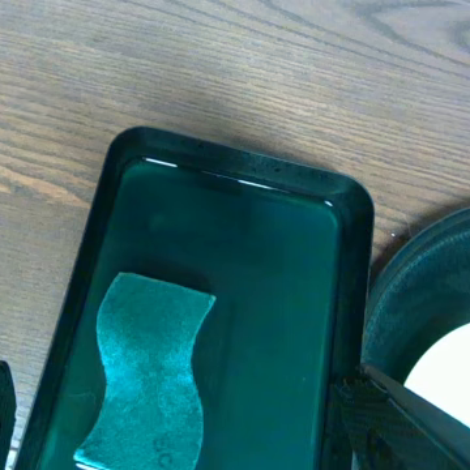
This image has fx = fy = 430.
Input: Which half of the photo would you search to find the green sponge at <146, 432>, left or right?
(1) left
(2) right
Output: (1) left
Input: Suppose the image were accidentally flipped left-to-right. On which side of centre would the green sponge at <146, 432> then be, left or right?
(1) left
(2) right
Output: (2) right
